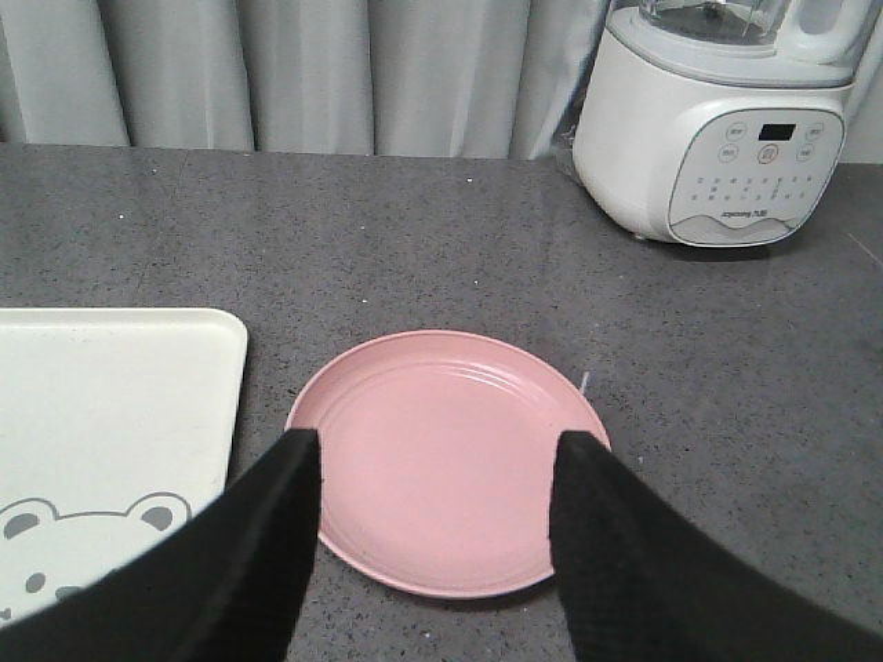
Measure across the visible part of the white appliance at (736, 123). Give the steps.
Actual span: about 23.1 cm
Edges: (580, 123), (843, 123)
Span in the image = 843 - 580 = 263 px
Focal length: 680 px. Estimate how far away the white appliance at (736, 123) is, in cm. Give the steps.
Depth = focal length * actual span / span in the image = 680 * 23.1 / 263 = 59.7 cm
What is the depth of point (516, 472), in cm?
42.4
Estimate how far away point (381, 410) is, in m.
0.452
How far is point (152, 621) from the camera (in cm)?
6.3
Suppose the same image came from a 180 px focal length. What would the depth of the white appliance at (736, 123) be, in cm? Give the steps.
Depth = focal length * actual span / span in the image = 180 * 23.1 / 263 = 15.8 cm
